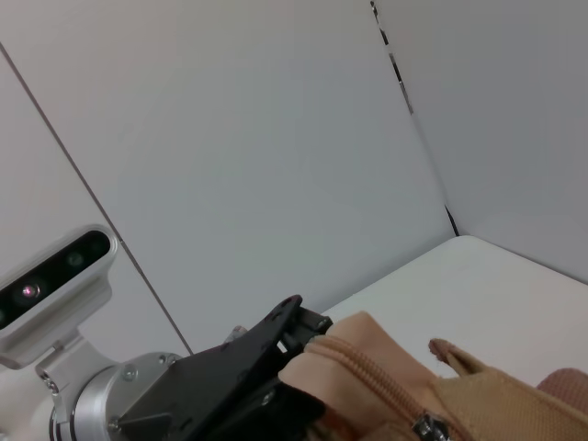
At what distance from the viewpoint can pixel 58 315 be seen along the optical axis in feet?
0.935

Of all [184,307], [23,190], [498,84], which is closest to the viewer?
[498,84]

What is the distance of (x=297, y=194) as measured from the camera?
0.721m

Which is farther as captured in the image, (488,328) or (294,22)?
(294,22)

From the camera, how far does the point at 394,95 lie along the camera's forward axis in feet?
2.368

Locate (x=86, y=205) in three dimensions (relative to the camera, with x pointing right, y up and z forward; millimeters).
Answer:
(-248, 19, 650)

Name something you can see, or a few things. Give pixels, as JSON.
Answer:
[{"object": "zipper", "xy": [373, 377]}]

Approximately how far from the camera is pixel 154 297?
0.705 meters

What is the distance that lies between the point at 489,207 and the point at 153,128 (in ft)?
1.355

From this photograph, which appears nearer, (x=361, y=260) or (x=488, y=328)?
(x=488, y=328)

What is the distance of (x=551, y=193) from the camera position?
0.567 m

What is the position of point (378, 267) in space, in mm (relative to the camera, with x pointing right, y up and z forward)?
(110, -65, 778)

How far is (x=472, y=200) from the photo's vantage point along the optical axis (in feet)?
2.340

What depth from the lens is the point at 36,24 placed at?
1.935 ft

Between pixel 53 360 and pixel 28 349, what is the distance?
0.053 feet

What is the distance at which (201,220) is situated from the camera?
0.694 m

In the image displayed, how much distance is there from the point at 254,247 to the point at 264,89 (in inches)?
7.89

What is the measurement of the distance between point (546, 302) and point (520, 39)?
0.266 m
